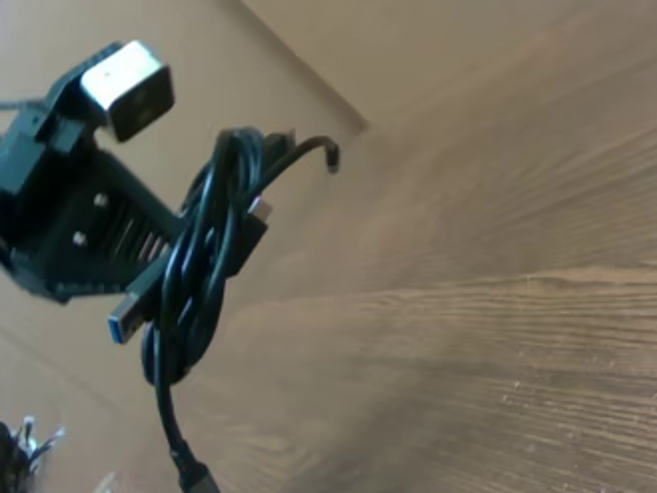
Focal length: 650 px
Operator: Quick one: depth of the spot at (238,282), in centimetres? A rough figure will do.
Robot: 114
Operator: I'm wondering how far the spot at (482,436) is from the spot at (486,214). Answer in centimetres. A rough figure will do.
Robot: 23
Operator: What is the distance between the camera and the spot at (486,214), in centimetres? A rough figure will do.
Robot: 55
